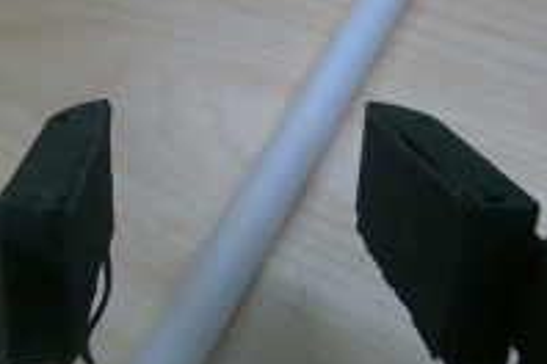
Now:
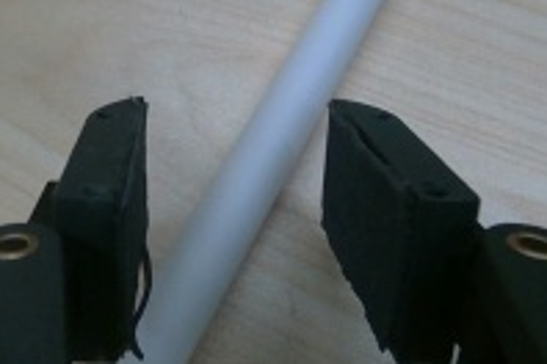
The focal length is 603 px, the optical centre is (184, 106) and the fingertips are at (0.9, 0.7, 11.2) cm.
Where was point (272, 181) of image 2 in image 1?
[291, 187]
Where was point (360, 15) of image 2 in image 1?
[364, 44]
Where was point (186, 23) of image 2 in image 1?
[213, 51]
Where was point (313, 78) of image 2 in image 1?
[328, 97]
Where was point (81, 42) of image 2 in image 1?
[123, 68]
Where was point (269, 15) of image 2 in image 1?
[286, 44]
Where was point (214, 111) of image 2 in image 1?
[238, 126]
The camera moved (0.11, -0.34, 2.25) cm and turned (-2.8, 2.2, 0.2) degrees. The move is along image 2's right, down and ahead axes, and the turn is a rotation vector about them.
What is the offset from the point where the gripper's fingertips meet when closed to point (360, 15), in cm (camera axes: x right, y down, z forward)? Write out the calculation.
Same point in image 1: (364, 44)
Lens distortion: small
With the camera's turn undone = (364, 44) rotated by (2.8, -2.2, -0.2) degrees = (340, 14)
Disparity in x = 340 - 360 = -20 px
Pixels from centre = 340 - 184 = 156 px
Depth = (focal length * move right - pixels from centre * move ahead) / disparity = (603 * 0.11 - 156 * 2.25) / (-20) = (66.33 - 351) / (-20) = -284.67 / (-20) = 14.2 cm
Right of the camera = (x - centre x) * depth / focal length = (360 - 184) * 14.2 / 603 = 4.1 cm
Down from the camera = (y - centre y) * depth / focal length = (15 - 106) * 14.2 / 603 = -2.1 cm
Offset = (right, down, depth) - fingertips = (4.1, -2.1, 14.2) - (0.9, 0.7, 11.2) = (3.2, -2.8, 3.0) cm
If I closed now, would that point be between the fingertips? no
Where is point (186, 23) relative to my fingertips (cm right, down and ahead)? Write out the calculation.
Same point in image 1: (213, 51)
Lens distortion: small
With the camera's turn undone = (213, 51) rotated by (2.8, -2.2, -0.2) degrees = (190, 21)
Disparity in x = 190 - 186 = 4 px, too small to triangulate
Depth: about 14.0 cm
Right of the camera = (x - centre x) * depth / focal length = (186 - 184) * 14.0 / 603 = 0.0 cm
Down from the camera = (y - centre y) * depth / focal length = (23 - 106) * 14.0 / 603 = -1.9 cm
Offset = (right, down, depth) - fingertips = (0.0, -1.9, 14.0) - (0.9, 0.7, 11.2) = (-0.9, -2.6, 2.8) cm
If I closed now, would that point be between the fingertips? no
